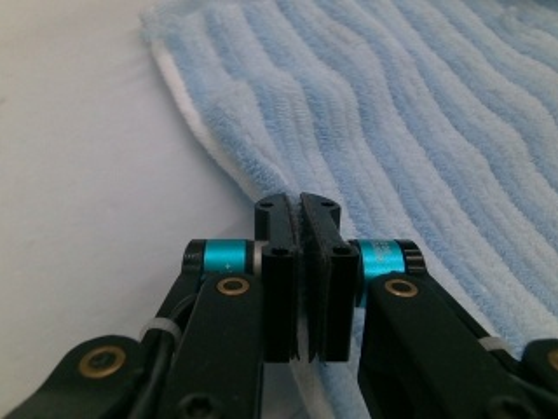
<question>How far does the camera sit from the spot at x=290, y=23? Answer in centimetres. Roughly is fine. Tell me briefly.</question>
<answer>Its depth is about 17 cm.</answer>
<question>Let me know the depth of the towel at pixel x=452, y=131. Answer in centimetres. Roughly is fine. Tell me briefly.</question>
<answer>Estimated at 15 cm.</answer>
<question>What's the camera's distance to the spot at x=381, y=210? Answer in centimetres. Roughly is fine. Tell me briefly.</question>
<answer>It's roughly 11 cm from the lens.</answer>
